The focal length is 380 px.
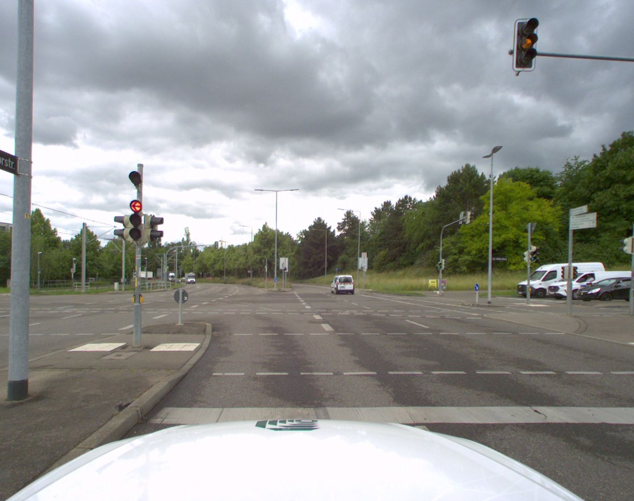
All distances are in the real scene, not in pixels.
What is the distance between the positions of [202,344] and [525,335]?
313 inches

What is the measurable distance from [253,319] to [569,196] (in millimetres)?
58628

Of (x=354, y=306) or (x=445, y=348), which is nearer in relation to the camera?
(x=445, y=348)

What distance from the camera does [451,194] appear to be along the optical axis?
180 ft

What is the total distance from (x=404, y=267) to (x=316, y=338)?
62.6m

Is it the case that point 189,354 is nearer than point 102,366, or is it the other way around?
point 102,366

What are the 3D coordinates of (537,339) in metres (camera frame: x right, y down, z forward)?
(5.20, 2.13, 9.52)

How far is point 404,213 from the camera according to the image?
7371 cm

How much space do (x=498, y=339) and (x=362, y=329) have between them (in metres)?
3.38

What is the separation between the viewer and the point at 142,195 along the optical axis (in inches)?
315

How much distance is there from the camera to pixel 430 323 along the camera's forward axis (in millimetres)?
12393

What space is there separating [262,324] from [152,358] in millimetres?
5244

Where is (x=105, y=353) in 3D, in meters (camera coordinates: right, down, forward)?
(-4.16, 2.00, 7.00)

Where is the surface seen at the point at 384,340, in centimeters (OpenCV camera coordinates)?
(154, 211, 901)

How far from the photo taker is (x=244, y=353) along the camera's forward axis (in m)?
7.45

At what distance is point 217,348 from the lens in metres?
7.93

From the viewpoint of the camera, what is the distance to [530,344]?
8.72 metres

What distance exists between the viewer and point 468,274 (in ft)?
162

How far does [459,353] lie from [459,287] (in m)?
32.9

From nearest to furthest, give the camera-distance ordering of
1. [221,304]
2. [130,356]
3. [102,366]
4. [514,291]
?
1. [102,366]
2. [130,356]
3. [221,304]
4. [514,291]

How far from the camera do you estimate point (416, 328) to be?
11.2 metres

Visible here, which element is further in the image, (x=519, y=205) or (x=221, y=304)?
(x=519, y=205)

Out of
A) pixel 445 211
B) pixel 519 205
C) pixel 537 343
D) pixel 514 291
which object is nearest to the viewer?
pixel 537 343
